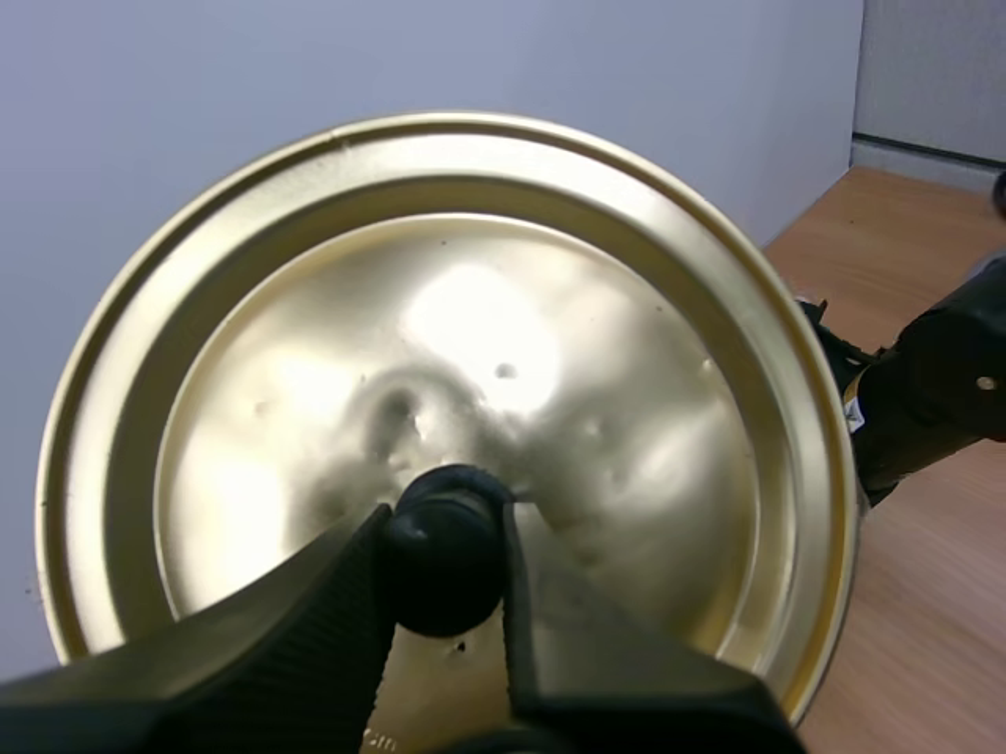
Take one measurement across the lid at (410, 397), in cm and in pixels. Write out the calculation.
Physical size ≈ 17.3 cm
Endpoints: (67, 369), (845, 433)
Size in the image = √((845 - 67)² + (433 - 369)²) = 781 px
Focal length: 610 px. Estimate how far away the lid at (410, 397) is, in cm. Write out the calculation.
Distance from the camera = focal length × physical size / size in the image = 610 × 17.3 / 781 = 13.5 cm
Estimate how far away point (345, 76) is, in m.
0.342
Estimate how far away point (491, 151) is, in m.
0.137
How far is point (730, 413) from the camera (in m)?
0.145
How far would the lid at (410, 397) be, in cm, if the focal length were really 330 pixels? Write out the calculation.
Distance from the camera = focal length × physical size / size in the image = 330 × 17.3 / 781 = 7.3 cm
